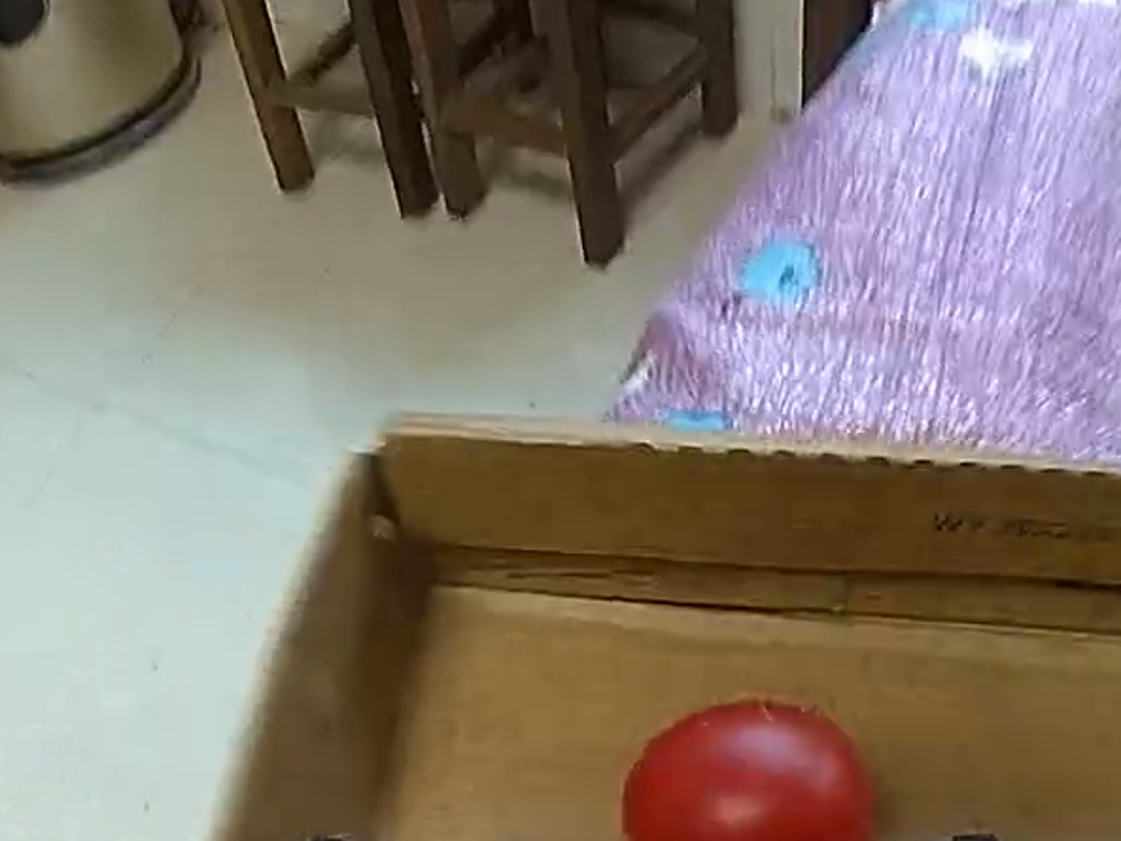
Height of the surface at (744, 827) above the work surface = 1.3 inches
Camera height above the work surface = 6.6 inches
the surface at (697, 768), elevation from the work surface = 1.3 inches
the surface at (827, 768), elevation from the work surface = 1.2 inches
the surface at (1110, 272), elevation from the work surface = 0.0 inches
